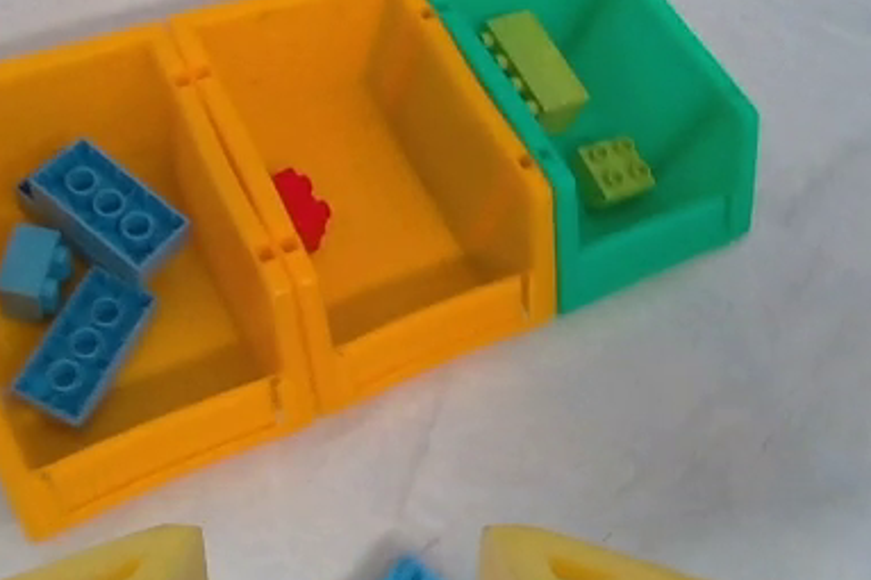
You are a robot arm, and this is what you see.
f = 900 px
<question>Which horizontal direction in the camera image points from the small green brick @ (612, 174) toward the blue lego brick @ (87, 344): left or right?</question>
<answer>left</answer>
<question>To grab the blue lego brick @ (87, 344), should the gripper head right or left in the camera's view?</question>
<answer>left</answer>
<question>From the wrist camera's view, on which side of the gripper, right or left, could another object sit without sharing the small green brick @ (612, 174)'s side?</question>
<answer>left</answer>
